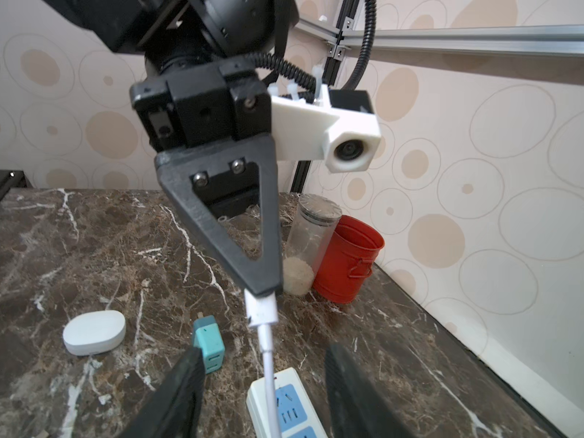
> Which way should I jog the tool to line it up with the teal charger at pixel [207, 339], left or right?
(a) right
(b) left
b
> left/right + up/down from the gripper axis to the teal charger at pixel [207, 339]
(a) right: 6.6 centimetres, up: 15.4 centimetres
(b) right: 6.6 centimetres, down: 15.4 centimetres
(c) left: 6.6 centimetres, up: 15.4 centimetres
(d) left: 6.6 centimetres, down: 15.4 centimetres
d
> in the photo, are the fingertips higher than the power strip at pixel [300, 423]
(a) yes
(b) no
a
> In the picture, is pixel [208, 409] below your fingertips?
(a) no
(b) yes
b
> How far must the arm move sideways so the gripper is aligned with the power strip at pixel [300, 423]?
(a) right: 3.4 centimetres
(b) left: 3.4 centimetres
a
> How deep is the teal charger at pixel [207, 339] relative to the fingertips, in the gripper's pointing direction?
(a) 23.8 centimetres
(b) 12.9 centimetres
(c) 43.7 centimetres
b
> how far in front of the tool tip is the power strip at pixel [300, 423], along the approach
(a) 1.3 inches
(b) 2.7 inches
b
